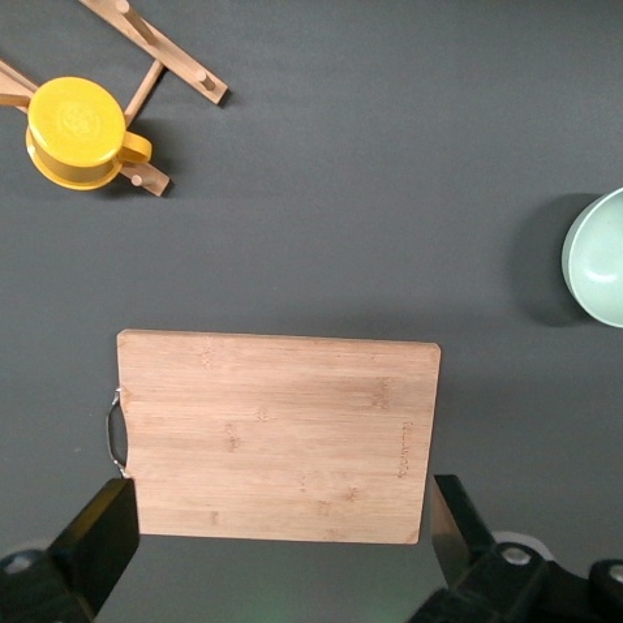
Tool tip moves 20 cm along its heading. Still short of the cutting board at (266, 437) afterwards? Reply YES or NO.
YES

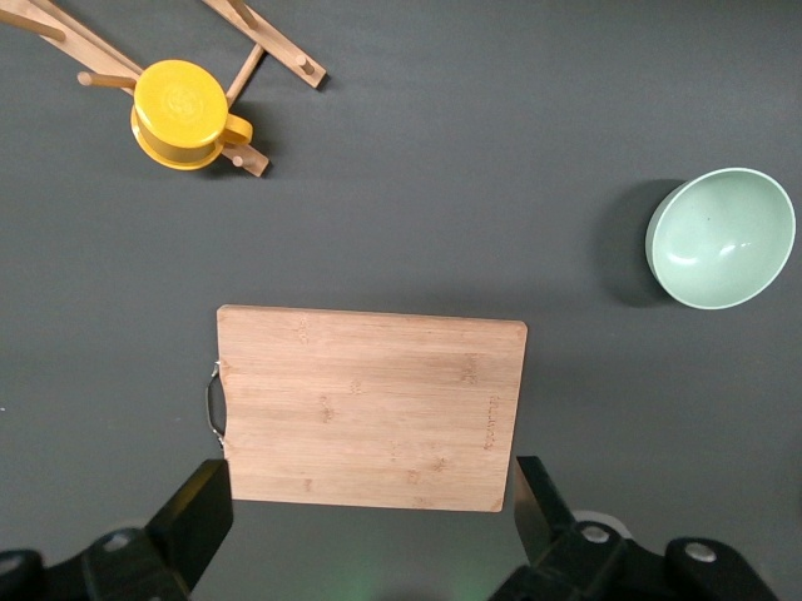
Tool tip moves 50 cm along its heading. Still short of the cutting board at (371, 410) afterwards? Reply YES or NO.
NO

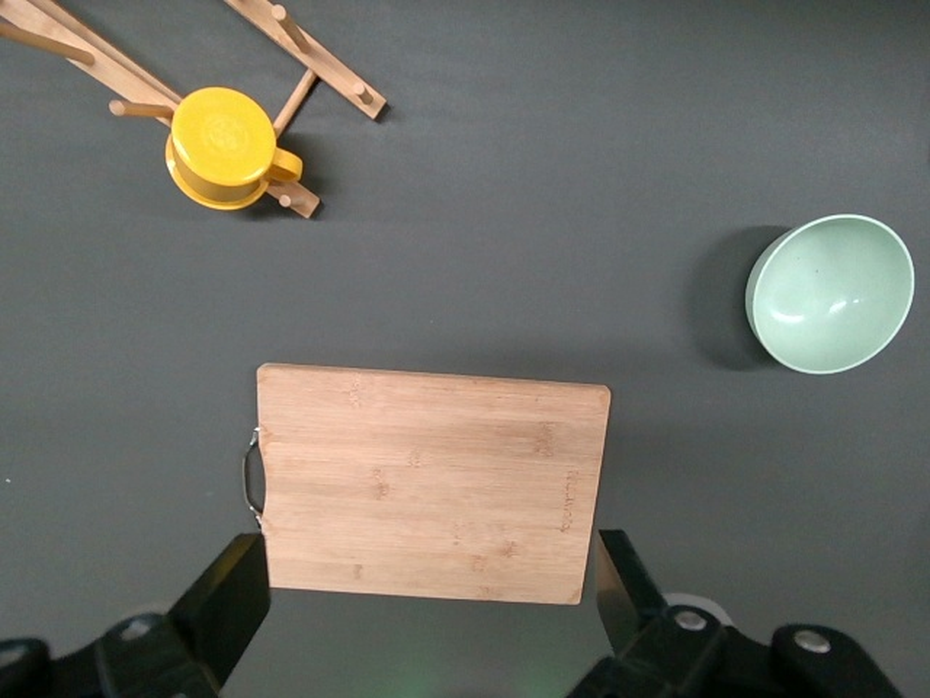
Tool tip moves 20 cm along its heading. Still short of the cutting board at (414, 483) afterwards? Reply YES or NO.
YES

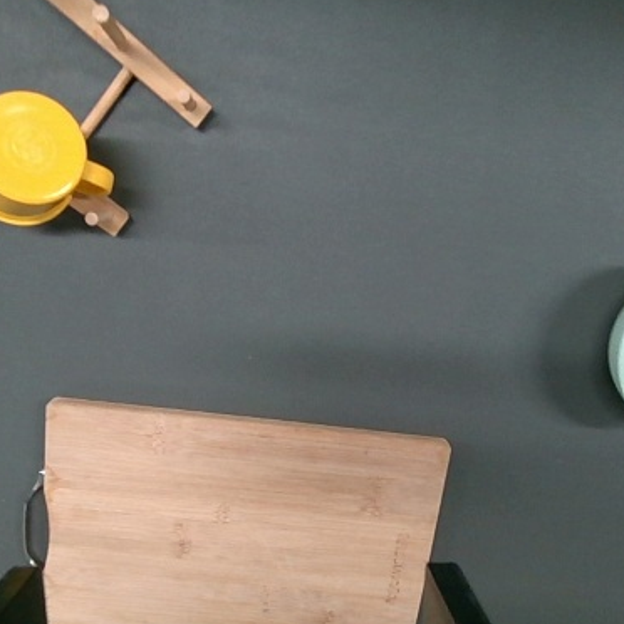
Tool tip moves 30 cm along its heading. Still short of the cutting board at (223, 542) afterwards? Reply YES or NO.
YES

